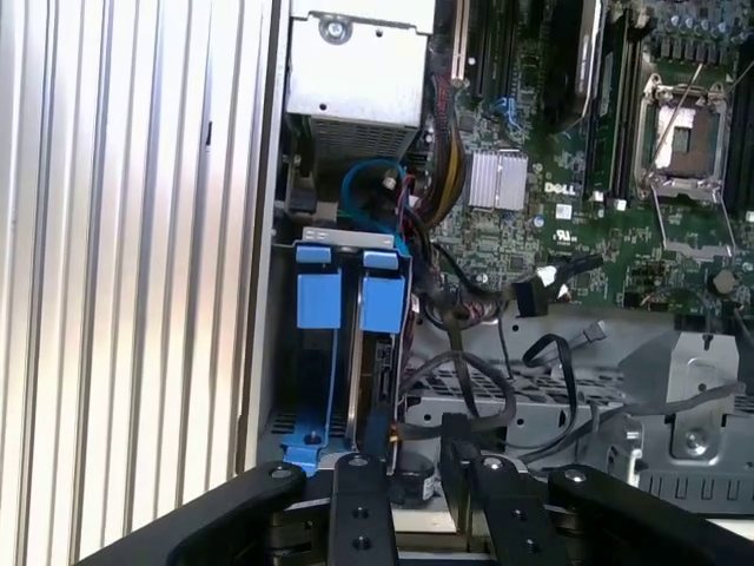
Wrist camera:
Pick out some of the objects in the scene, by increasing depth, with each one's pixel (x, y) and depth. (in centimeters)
- black cable: [454, 329]; 26.5 cm
- black cable: [594, 425]; 27.1 cm
- black cable: [722, 392]; 27.7 cm
- black cable: [411, 215]; 28.4 cm
- blue cable: [348, 205]; 28.9 cm
- black cable: [564, 353]; 31.4 cm
- blue cable: [507, 106]; 35.5 cm
- silver heat sink: [497, 181]; 36.0 cm
- corrugated metal panel: [131, 144]; 36.3 cm
- black cable: [478, 313]; 36.5 cm
- black cable: [474, 289]; 36.7 cm
- black cable: [566, 271]; 37.3 cm
- green computer motherboard: [573, 206]; 37.5 cm
- metal CPU socket: [673, 142]; 37.9 cm
- black cable: [708, 308]; 39.0 cm

